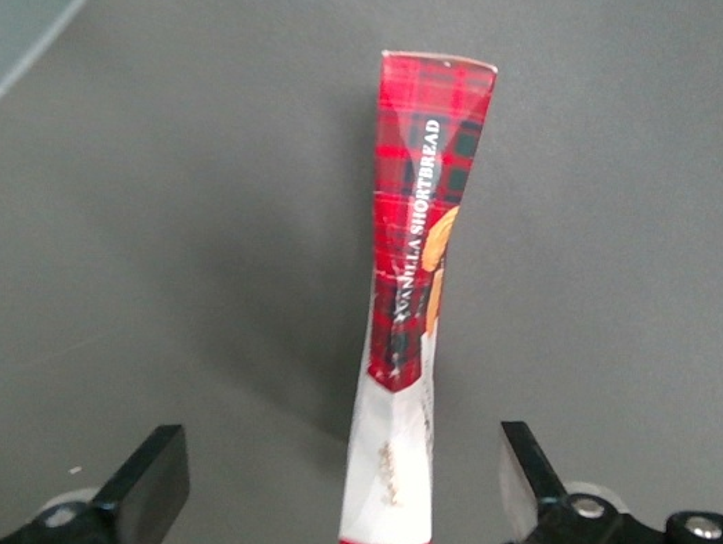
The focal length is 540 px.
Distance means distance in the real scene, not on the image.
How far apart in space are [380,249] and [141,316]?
0.187 metres

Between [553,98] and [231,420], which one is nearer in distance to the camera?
[553,98]

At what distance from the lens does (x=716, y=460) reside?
12.87 inches

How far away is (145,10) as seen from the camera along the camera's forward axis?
28.4 centimetres

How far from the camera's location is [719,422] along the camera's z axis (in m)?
0.322

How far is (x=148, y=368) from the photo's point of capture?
32.7 centimetres

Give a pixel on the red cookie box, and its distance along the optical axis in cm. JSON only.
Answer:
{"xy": [416, 237], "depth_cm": 19.4}

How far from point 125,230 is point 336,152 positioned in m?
0.129

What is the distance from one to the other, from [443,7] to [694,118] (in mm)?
151

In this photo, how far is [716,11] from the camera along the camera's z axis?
10.78 inches

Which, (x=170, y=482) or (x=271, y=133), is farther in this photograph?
(x=271, y=133)

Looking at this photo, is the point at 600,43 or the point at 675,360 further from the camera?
the point at 675,360

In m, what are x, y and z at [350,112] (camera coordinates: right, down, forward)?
(-0.006, -0.087, 0.292)

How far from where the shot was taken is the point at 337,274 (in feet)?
1.020

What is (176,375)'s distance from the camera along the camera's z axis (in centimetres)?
32.8

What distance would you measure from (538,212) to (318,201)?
12.4 centimetres

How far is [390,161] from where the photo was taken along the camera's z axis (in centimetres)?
19.1

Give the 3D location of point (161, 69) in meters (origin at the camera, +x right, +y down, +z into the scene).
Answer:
(-0.109, -0.110, 0.290)
